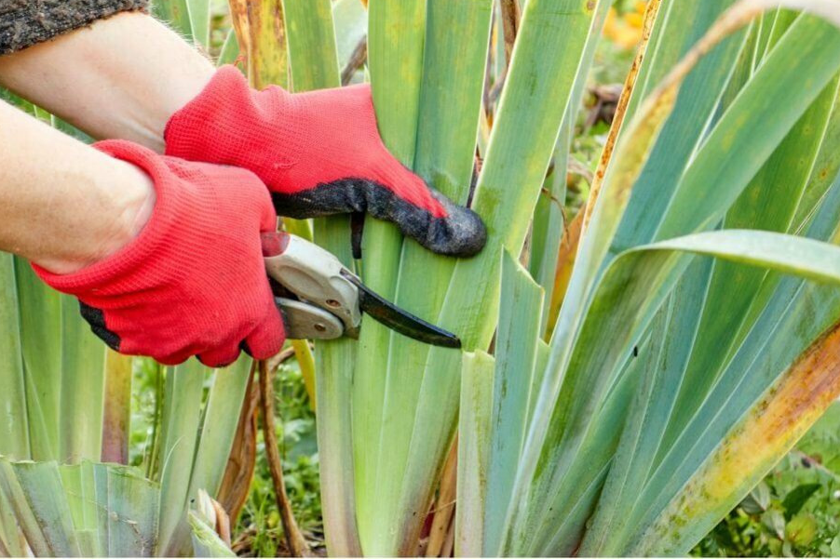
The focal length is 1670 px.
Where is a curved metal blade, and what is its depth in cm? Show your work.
Location: (400, 317)
Opposite edges: (340, 273), (458, 347)
Size in the image = √((458 − 340)² + (347 − 273)²) = 139 px
Physical size ≈ 6.7 cm
Distance = focal length × physical size ÷ size in the image = 1670 × 6.7 ÷ 139 = 80.5 cm
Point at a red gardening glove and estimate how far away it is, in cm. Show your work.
Location: (318, 158)
Opposite edges: (189, 102), (484, 232)
Size in the image = √((484 − 189)² + (232 − 102)²) = 322 px
Physical size ≈ 15.9 cm
Distance = focal length × physical size ÷ size in the image = 1670 × 15.9 ÷ 322 = 82.5 cm
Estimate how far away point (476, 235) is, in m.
0.78
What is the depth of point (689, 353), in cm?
73.8
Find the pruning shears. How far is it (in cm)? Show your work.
Location: (331, 297)
Opposite edges: (262, 254), (458, 346)
Size in the image = √((458 − 262)² + (346 − 254)²) = 217 px
Physical size ≈ 10.6 cm
Distance = focal length × physical size ÷ size in the image = 1670 × 10.6 ÷ 217 = 81.6 cm
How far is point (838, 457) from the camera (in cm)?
93.1
